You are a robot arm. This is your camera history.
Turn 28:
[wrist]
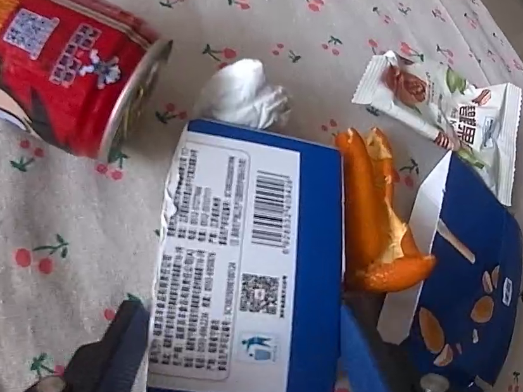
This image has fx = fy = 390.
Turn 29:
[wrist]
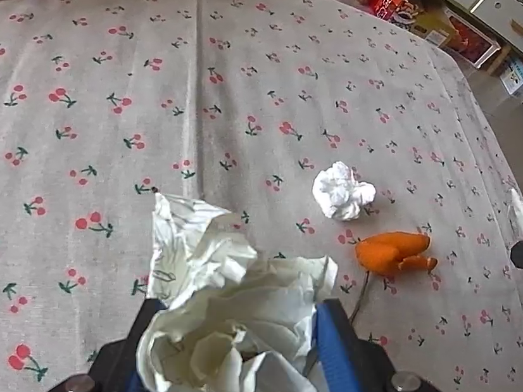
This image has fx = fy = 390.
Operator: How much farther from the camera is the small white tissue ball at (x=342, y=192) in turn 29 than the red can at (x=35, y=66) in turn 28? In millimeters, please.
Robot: 141
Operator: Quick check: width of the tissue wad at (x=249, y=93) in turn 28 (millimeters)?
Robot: 29
